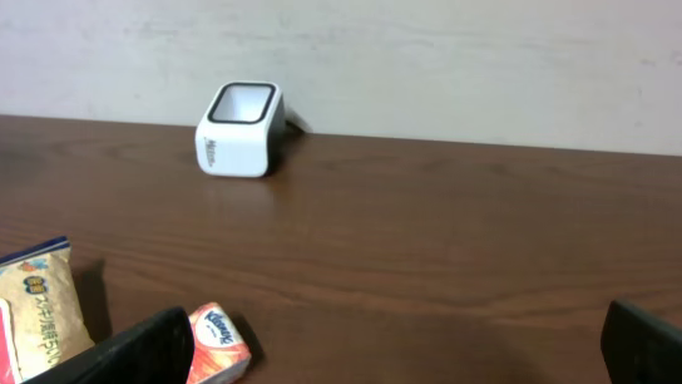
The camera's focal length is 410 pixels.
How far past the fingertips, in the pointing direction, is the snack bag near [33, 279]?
16.3 centimetres from the fingertips.
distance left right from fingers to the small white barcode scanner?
Estimate: 17.7 centimetres to the left.
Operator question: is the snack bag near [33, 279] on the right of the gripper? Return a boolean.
False
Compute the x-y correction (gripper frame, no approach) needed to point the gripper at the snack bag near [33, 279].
Move 25.6 centimetres to the left and 10.4 centimetres down.
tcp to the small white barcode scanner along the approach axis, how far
39.3 centimetres in the pointing direction.
